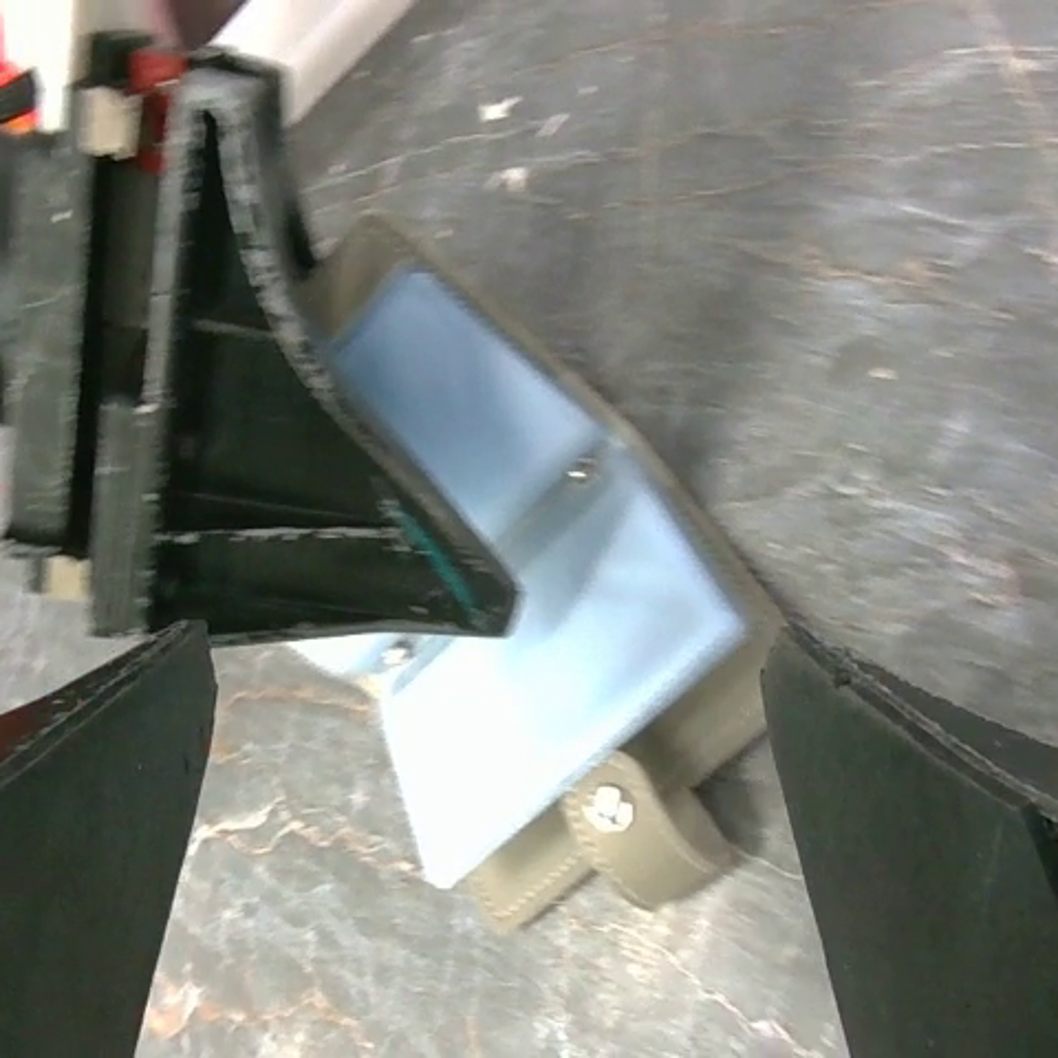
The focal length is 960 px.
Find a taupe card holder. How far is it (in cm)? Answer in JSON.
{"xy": [558, 726], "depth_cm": 20.6}
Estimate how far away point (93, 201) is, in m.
0.151
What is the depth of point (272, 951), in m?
0.280
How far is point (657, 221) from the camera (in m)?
0.242
